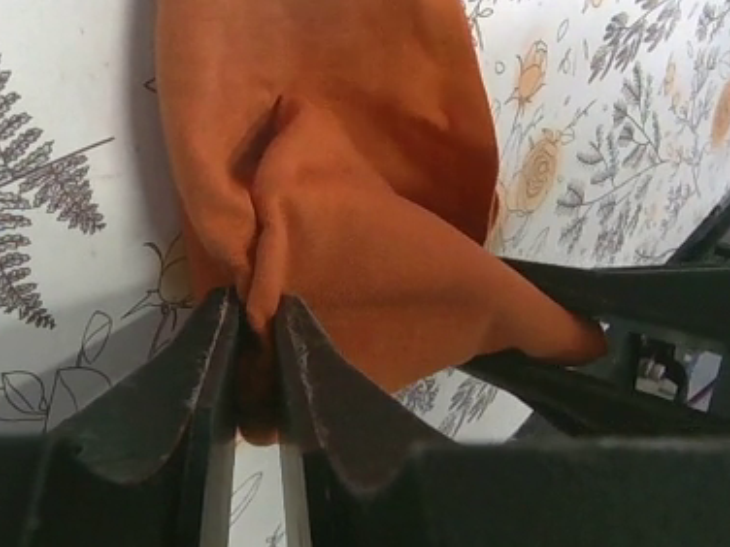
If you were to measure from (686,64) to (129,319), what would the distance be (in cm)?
30.7

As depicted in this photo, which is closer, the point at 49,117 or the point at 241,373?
the point at 49,117

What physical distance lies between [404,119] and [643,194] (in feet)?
0.771

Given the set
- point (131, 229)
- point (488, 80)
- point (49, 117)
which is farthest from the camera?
point (488, 80)

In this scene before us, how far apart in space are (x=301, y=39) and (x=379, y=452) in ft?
0.308

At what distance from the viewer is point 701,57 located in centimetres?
37.5

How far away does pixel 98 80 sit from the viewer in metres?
0.121

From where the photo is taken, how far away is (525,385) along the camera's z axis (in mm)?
178

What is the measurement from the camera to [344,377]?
100 mm

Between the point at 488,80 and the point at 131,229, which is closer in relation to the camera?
the point at 131,229

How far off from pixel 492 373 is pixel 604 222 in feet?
0.585

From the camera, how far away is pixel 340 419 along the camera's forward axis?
0.085 meters

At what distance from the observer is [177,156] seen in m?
0.131

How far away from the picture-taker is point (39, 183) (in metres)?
0.119

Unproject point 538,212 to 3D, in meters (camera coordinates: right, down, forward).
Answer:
(0.061, -0.022, 0.281)

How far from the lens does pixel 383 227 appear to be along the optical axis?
0.150m

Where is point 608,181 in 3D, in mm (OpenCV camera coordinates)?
(99, -39, 327)

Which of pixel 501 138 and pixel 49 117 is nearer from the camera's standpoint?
pixel 49 117

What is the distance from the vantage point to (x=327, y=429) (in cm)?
8.2

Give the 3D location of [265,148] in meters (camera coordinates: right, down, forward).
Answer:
(-0.019, -0.024, 0.144)

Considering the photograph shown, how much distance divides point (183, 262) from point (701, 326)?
104 millimetres

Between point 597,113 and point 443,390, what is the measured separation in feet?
0.397

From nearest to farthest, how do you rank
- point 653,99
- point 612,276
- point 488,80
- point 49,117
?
point 49,117 < point 612,276 < point 488,80 < point 653,99
